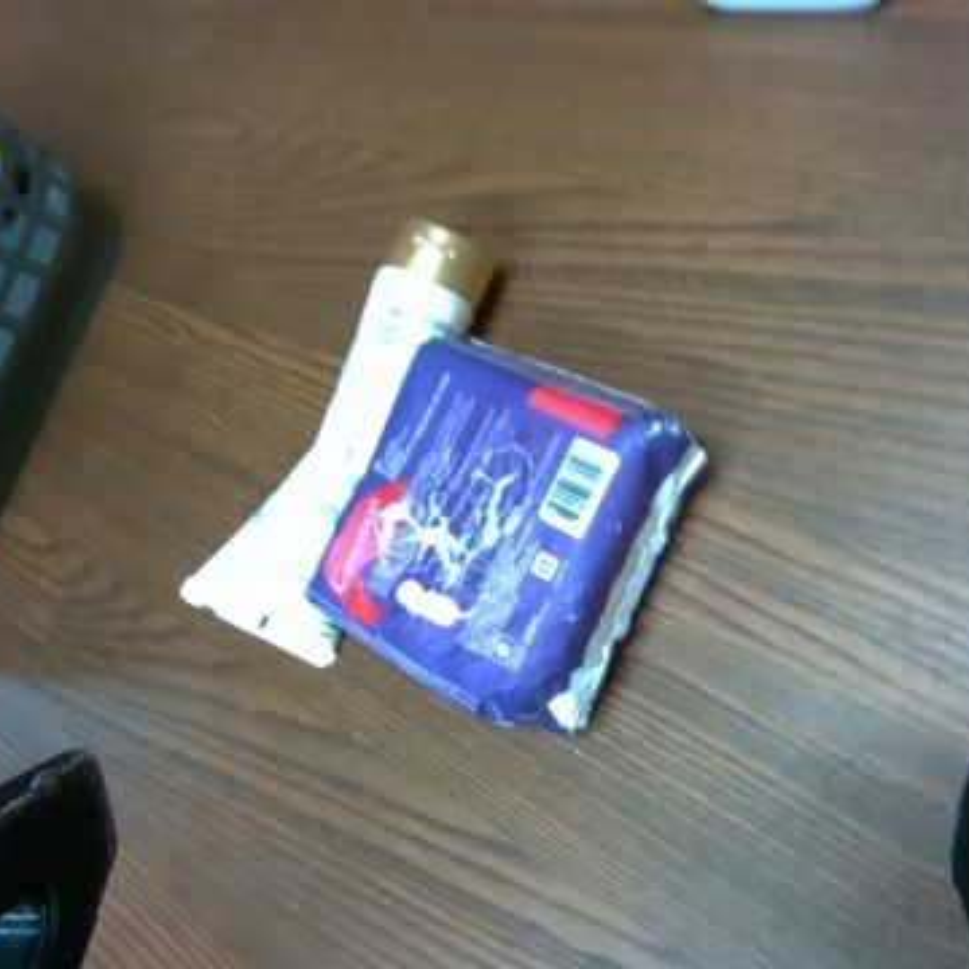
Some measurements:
<question>An arrow drawn on the photo from the purple packet seen at (496,547) to the white tube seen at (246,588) points which way horizontally, left or right?</question>
<answer>left</answer>
<question>Taking error as where the robot ended minus where it should be, in image x increasing rightward: if it should be at the white tube but ended at the white barcode, is the error positive or negative?</question>
<answer>positive</answer>
